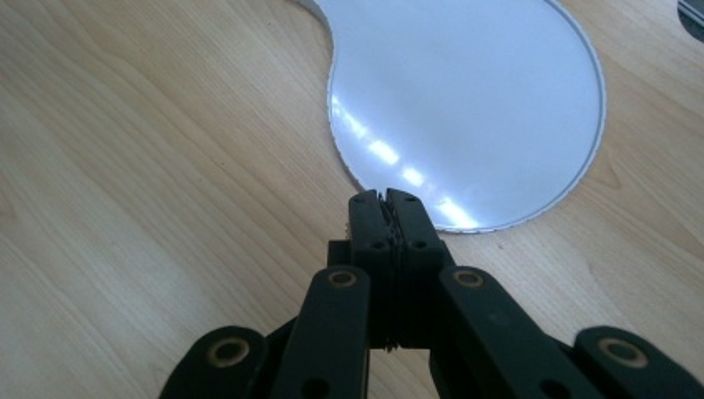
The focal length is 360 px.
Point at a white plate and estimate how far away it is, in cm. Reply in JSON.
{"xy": [467, 92], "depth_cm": 22.6}
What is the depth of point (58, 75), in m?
0.253
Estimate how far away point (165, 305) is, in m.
0.231
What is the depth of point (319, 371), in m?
0.050
